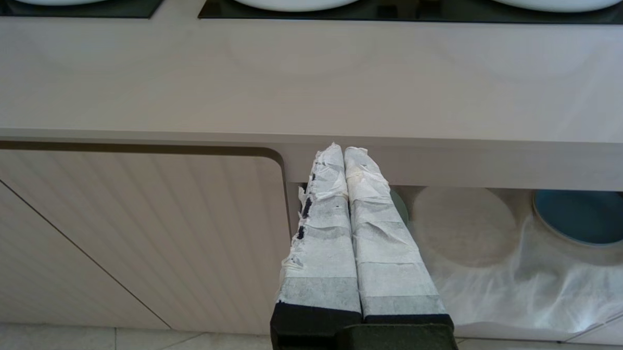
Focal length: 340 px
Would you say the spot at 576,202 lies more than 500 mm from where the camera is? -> yes
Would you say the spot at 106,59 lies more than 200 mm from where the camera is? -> yes
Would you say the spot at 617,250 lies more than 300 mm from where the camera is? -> yes
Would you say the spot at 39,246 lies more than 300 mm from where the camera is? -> yes
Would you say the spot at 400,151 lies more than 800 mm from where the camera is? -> no
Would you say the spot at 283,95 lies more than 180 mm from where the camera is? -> yes
